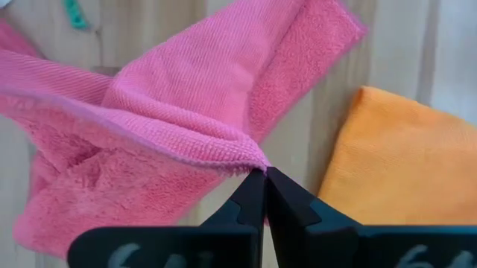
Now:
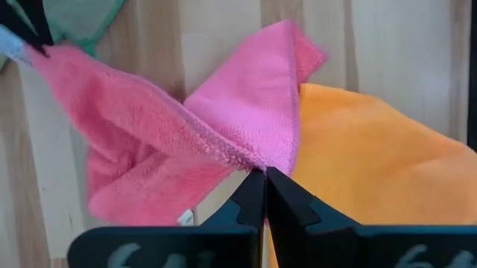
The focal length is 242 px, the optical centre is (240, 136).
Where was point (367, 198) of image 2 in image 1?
hidden
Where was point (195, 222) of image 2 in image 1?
hidden
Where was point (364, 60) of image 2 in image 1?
[442, 66]
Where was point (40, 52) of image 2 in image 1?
moved
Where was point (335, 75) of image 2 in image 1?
[402, 80]
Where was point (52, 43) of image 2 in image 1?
moved
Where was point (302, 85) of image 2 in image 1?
[363, 88]
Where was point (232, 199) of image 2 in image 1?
on the gripper
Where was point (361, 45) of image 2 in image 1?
[441, 44]
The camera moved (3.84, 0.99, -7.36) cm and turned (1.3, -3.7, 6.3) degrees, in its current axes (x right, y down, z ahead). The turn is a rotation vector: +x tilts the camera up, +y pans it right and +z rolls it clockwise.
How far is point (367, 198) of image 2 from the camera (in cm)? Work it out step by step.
In image 1: hidden, so can't triangulate
Depth by eye ≈ 27.5 cm
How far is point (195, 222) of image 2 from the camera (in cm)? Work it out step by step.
In image 1: hidden, so can't triangulate
Depth by eye ≈ 28.1 cm
